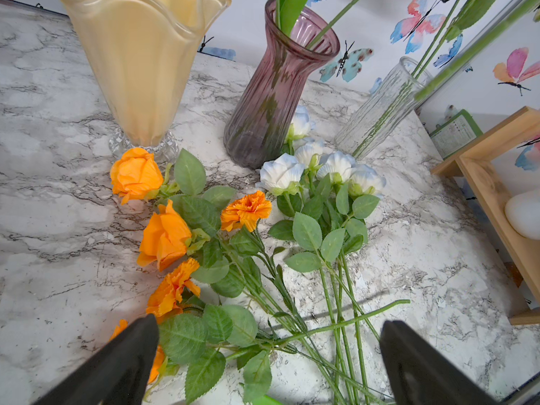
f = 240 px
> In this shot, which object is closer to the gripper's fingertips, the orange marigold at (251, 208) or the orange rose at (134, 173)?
the orange marigold
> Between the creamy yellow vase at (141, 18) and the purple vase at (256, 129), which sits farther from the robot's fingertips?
the purple vase
